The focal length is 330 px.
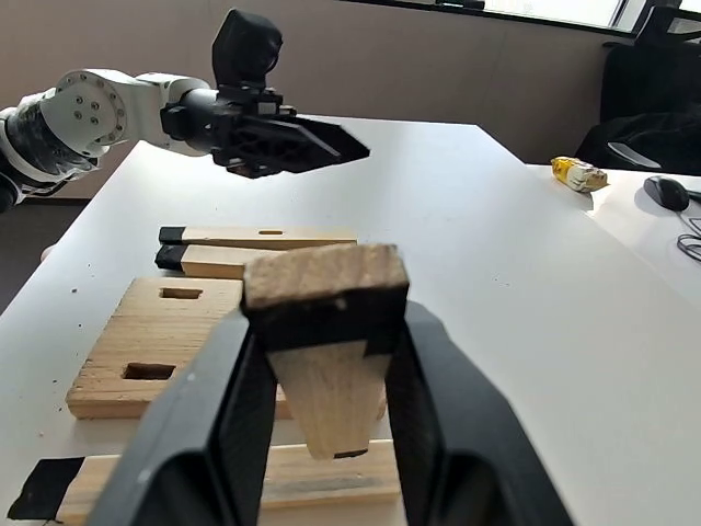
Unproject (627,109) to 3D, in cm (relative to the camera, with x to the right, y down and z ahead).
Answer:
(112.2, -67.9, 128.7)

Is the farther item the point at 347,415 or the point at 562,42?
the point at 562,42

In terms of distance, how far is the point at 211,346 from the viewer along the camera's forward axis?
0.073 meters

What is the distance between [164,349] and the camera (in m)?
0.274

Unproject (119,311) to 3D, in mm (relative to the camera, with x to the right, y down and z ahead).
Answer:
(-195, 25, 298)

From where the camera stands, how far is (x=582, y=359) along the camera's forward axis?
13.19 inches

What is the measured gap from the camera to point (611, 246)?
1.641 ft

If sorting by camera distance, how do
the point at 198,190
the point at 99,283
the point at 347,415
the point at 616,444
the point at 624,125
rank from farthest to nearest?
the point at 624,125, the point at 198,190, the point at 99,283, the point at 616,444, the point at 347,415

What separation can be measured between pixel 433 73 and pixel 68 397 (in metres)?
1.506

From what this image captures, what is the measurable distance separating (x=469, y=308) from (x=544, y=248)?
19.7 cm

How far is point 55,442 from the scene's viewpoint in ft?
0.775

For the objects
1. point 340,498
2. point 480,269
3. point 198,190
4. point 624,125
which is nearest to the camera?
point 340,498

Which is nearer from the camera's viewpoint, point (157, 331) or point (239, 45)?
point (239, 45)

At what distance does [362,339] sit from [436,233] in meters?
0.426

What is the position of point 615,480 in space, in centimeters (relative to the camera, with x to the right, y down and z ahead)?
(21.2, 15.1, 25.3)

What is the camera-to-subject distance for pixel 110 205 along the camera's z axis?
46.0 cm

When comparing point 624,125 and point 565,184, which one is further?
point 624,125

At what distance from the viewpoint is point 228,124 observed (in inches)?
9.03

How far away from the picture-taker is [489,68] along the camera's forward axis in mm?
1308

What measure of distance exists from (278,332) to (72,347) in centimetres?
31.3

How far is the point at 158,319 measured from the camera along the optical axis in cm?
29.5

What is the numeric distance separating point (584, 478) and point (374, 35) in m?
1.421

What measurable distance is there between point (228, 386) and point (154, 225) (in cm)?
44.3
